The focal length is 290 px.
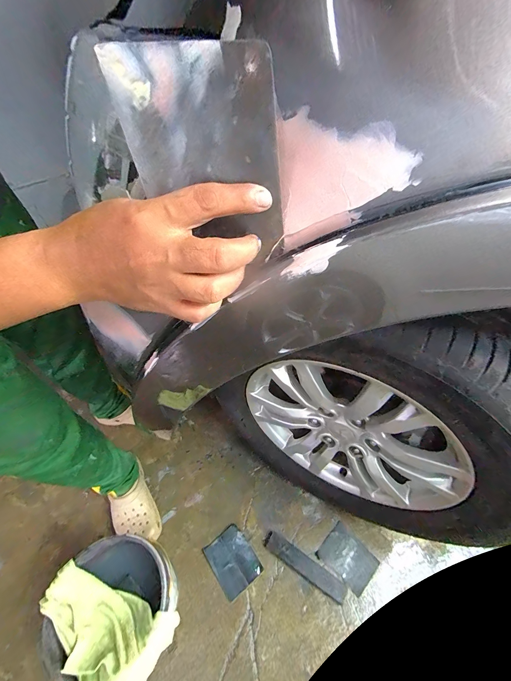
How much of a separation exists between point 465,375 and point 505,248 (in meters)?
0.38

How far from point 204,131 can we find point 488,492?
671mm

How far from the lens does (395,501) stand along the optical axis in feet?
2.31

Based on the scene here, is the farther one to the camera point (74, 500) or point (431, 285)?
point (74, 500)

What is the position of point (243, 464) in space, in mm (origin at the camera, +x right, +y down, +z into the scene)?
(-41, 422, 967)

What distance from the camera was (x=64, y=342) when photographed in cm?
70.9

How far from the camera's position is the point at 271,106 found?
18.0 cm

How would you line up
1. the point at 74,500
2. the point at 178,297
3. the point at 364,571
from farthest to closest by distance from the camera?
1. the point at 74,500
2. the point at 364,571
3. the point at 178,297

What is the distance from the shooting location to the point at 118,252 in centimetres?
19.6

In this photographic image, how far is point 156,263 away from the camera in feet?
0.63

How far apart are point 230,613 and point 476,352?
0.86m

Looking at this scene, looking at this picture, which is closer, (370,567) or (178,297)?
(178,297)

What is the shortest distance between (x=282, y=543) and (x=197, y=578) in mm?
248

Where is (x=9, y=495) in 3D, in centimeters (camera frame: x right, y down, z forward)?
(-80.6, 50.8, 93.3)

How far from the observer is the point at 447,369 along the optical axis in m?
0.37

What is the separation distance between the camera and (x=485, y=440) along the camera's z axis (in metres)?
0.42

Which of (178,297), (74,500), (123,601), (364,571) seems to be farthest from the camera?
(74,500)

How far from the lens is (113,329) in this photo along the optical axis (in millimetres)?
383

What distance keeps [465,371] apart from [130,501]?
90.3 centimetres

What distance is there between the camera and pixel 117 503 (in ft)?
2.75

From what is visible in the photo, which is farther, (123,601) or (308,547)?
(308,547)

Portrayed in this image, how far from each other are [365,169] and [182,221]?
0.13 m

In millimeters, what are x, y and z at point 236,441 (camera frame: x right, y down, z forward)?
(-69, 359, 1011)
